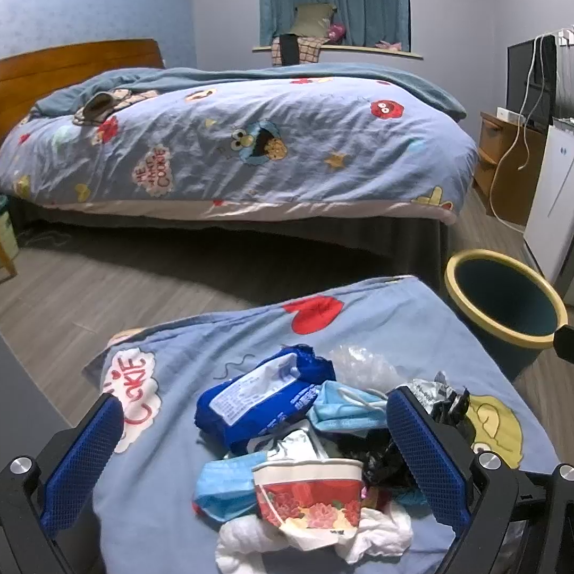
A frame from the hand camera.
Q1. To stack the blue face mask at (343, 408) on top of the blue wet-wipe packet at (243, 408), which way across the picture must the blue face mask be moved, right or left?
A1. left

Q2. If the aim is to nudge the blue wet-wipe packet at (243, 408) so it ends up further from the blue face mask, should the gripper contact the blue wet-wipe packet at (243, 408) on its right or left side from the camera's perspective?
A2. right

